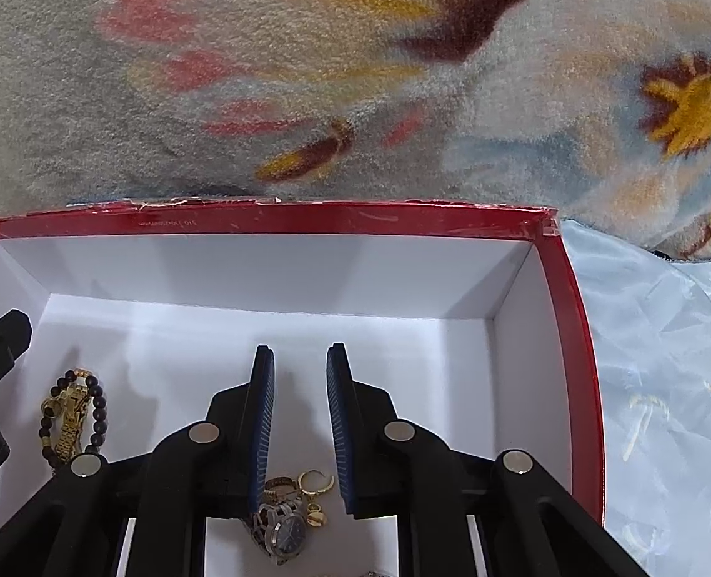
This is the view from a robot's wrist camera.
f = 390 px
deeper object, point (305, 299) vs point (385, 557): point (305, 299)
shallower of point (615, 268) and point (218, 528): point (218, 528)
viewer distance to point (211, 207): 14.8 cm
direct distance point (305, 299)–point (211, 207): 7.5 cm
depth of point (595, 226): 19.9 cm
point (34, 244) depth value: 17.8 cm
